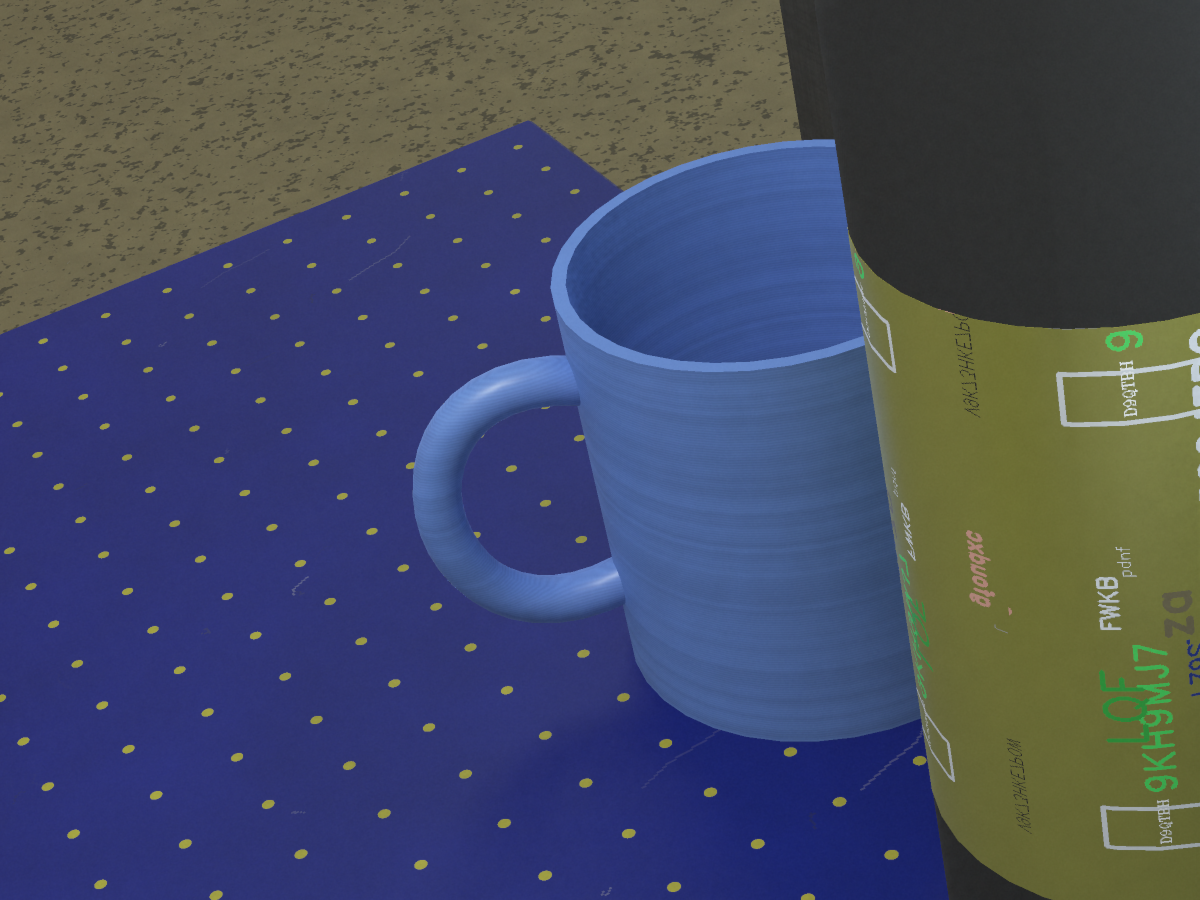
<question>How far away from the viewer does the mug seen at 711,451 sit? Roughly is fine.</question>
<answer>Its depth is about 48cm.</answer>
<question>How far away from the viewer does point 637,180 sit? Roughly is fine.</question>
<answer>Its depth is about 229cm.</answer>
<question>How far away from the viewer does point 726,212 sit? Roughly is fine.</question>
<answer>Its depth is about 54cm.</answer>
<question>How far away from the viewer does point 52,759 sit? Roughly is fine.</question>
<answer>Its depth is about 55cm.</answer>
<question>How far away from the viewer does point 695,484 sit? Roughly is fine.</question>
<answer>Its depth is about 48cm.</answer>
<question>How far away from the viewer does point 1019,127 sit? Roughly is fine.</question>
<answer>Its depth is about 33cm.</answer>
<question>With point 1114,84 as zero, what's the depth of point 483,533? Roughly is fine.</question>
<answer>My estimate is 27cm.</answer>
